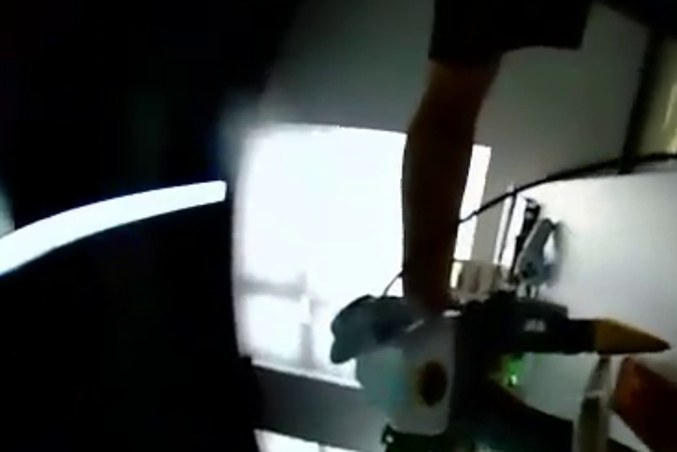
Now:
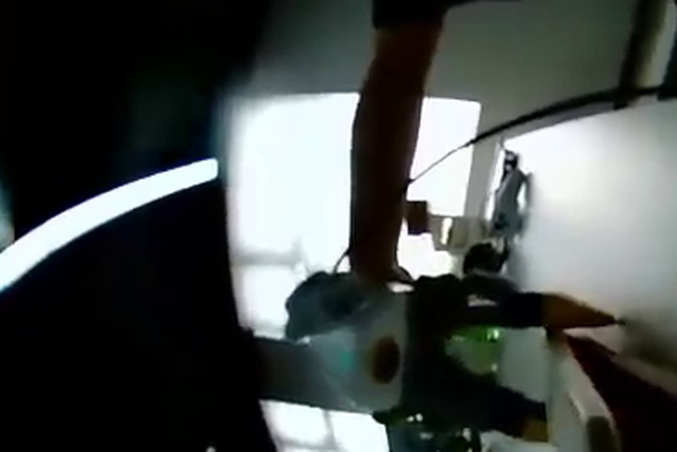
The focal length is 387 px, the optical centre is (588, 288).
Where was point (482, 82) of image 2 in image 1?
[495, 127]
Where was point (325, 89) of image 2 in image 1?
[339, 123]
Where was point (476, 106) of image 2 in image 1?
[488, 151]
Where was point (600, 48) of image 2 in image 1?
[610, 99]
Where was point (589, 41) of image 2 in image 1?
[600, 91]
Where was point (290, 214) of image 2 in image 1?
[297, 246]
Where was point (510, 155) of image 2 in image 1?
[531, 204]
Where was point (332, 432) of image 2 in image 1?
out of view
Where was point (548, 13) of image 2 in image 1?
[561, 62]
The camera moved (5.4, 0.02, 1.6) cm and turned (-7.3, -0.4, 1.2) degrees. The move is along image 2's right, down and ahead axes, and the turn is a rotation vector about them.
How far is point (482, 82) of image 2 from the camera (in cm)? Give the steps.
In image 1: (495, 127)
Lens distortion: too large to triangulate
Depth: about 196.1 cm
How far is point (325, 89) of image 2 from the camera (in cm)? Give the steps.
In image 1: (339, 123)
Lens distortion: too large to triangulate
Depth: about 166.2 cm
